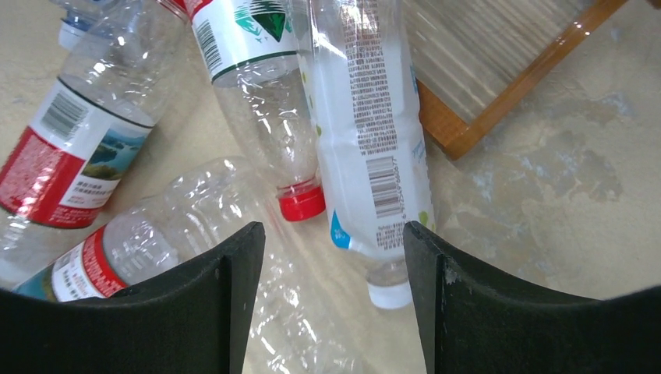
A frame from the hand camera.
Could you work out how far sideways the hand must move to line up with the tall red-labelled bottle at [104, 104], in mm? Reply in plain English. Measured left/right from the fingertips, the tall red-labelled bottle at [104, 104] sits 146 mm to the left.
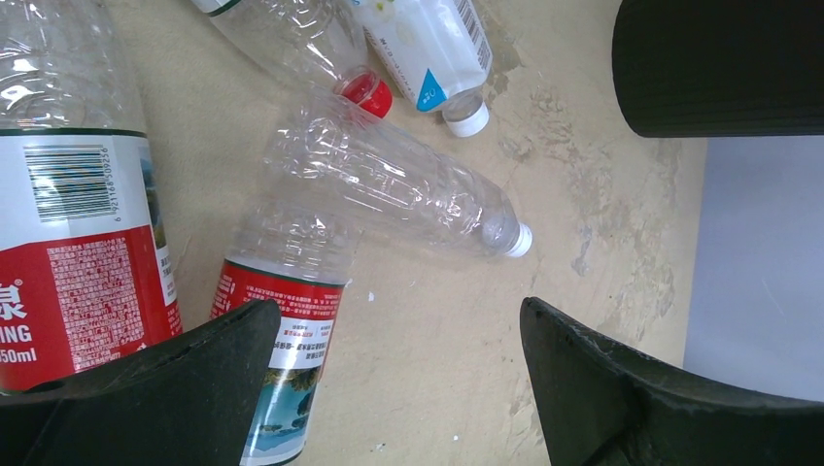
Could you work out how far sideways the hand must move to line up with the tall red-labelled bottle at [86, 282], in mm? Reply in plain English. Measured left/right from the fingertips, the tall red-labelled bottle at [86, 282] sits 111 mm to the left.
